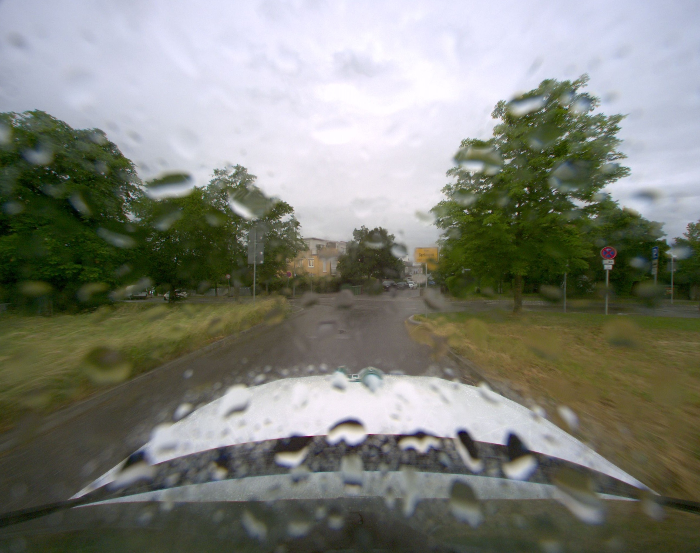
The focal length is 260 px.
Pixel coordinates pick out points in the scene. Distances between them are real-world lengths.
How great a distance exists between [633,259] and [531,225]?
46.2 ft

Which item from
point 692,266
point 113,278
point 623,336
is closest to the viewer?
point 623,336

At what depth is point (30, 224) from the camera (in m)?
12.4

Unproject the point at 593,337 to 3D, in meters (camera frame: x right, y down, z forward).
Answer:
(5.93, 1.54, 6.51)

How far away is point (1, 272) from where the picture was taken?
1118 centimetres

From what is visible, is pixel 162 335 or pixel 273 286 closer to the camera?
pixel 162 335

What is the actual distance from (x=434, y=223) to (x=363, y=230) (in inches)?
996

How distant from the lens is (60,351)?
345 cm

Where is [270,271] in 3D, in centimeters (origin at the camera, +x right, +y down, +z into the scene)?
(-586, -25, 1821)

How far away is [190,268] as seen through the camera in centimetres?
2035

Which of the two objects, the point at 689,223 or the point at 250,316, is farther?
the point at 689,223

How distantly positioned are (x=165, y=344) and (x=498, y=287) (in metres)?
30.1

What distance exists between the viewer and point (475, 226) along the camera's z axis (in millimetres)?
11384

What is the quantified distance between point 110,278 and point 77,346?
14.0 metres

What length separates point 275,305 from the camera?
1095 centimetres

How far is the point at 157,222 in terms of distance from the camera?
802 inches

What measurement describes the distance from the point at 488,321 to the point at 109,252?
18610mm

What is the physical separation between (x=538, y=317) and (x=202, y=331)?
11349 mm

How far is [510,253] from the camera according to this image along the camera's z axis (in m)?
10.2

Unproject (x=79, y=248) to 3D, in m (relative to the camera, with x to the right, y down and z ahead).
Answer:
(-13.89, -1.33, 13.21)

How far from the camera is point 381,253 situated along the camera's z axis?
3409 cm

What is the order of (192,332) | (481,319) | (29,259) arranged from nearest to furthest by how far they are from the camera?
(192,332), (481,319), (29,259)

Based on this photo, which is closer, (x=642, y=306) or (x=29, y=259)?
(x=29, y=259)
